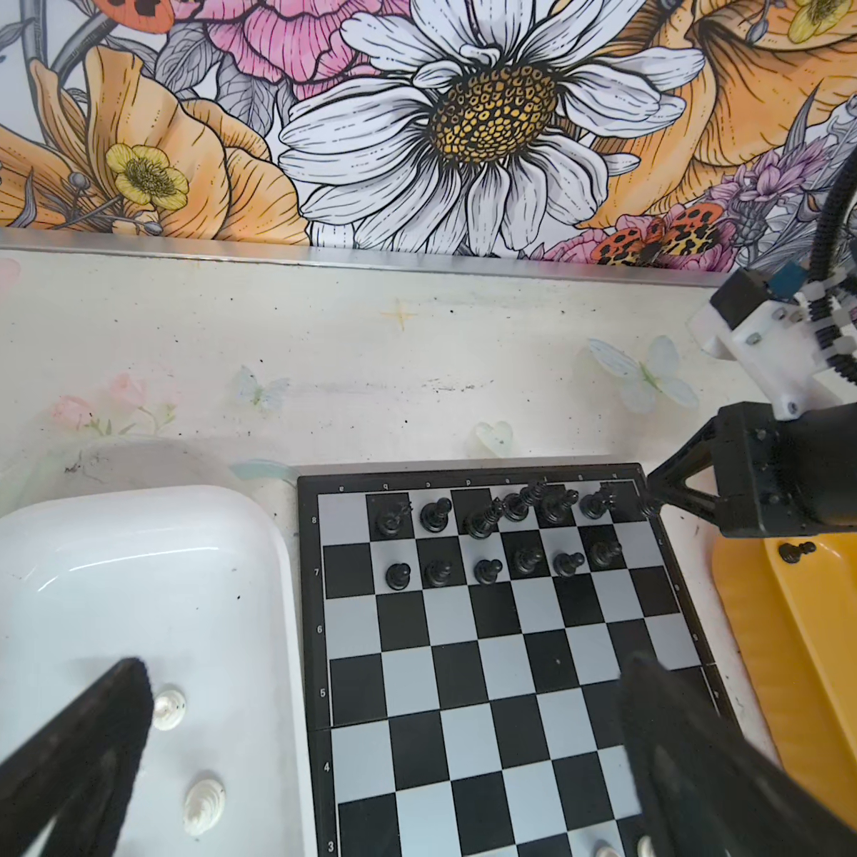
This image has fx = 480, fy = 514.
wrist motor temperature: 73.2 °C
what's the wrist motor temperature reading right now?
the wrist motor is reading 73.2 °c.

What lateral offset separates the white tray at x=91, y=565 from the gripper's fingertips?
Left: 17.6 cm.

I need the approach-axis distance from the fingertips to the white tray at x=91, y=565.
16.3 cm.

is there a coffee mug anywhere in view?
no, there isn't one

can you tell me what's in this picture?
a chessboard with black pieces set up at its far end sits on a white table between a white tray with a couple of pale pieces and a yellow tray, with another robot arm reaching in from the right and a flowery print behind.

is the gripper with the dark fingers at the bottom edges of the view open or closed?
it's open

